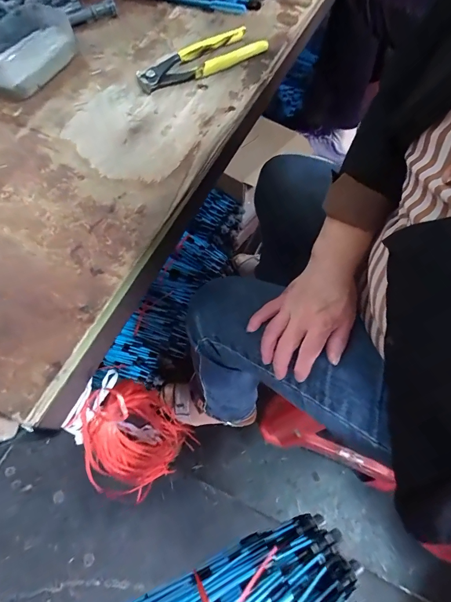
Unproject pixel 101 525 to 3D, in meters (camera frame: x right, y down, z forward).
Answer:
(-0.322, 0.584, 0.876)

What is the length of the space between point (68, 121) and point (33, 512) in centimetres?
95.5

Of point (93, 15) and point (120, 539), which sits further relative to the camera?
point (120, 539)

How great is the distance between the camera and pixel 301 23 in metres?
0.462

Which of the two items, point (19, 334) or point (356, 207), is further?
point (356, 207)

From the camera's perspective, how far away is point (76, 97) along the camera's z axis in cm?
38.1

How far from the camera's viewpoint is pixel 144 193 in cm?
31.9

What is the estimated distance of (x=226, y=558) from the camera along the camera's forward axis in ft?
1.175

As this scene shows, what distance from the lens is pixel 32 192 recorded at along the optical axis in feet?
1.043

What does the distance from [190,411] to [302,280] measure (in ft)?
1.560

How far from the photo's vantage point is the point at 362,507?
912 millimetres

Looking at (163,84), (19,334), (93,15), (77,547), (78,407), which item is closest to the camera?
(19,334)

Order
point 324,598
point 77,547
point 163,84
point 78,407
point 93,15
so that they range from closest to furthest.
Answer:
1. point 78,407
2. point 324,598
3. point 163,84
4. point 93,15
5. point 77,547

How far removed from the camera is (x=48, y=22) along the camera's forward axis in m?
0.409

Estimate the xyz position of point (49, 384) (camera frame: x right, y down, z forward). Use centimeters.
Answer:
(-12.5, 5.9, 24.0)

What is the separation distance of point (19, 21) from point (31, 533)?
3.462 feet

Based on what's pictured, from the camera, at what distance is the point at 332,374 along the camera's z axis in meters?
0.379

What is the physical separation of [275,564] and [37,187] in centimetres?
43.3

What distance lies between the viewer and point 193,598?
1.054 ft

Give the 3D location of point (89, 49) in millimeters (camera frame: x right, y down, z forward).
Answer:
(-171, -317, 424)

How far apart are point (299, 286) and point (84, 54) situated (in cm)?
39.0

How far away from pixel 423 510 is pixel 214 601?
0.227 meters

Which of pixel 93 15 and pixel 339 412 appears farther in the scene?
pixel 93 15
